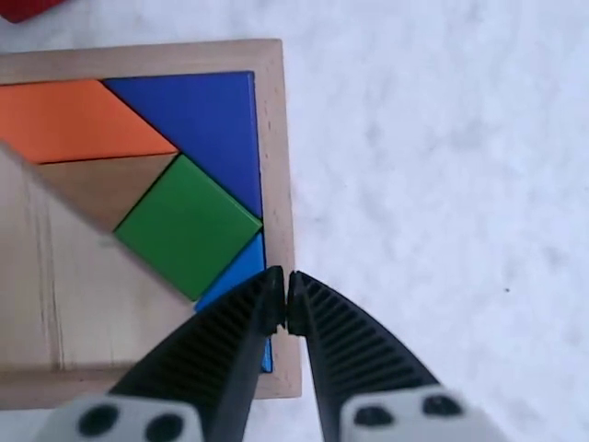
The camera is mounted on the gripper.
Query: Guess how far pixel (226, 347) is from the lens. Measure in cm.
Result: around 9.6 cm
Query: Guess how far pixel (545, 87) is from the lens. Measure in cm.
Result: around 14.8 cm
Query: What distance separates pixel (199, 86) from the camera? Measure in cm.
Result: around 13.9 cm
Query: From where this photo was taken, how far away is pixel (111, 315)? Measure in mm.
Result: around 151 mm
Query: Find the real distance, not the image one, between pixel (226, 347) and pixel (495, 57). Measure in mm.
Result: around 132 mm
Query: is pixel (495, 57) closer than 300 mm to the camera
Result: yep
